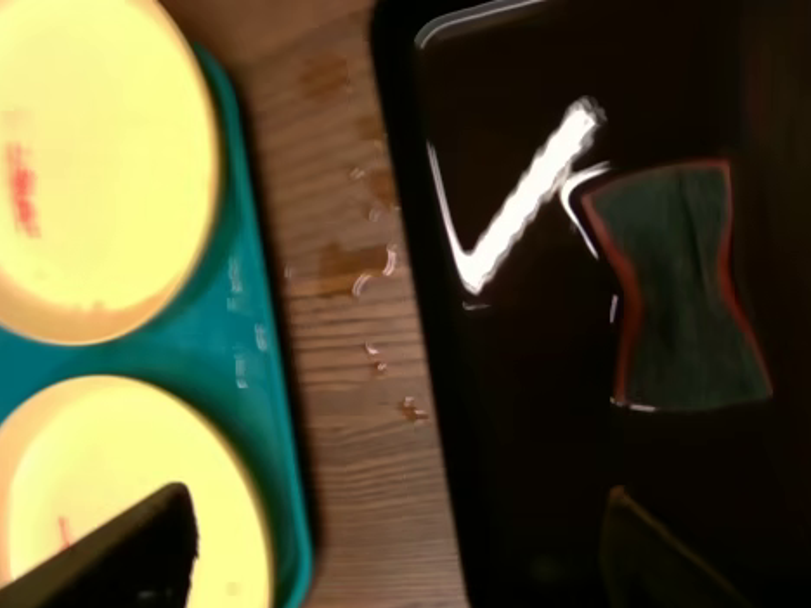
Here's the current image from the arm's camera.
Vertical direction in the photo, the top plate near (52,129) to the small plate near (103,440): down.
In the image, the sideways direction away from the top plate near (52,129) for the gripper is right.
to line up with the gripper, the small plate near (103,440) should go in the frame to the right.
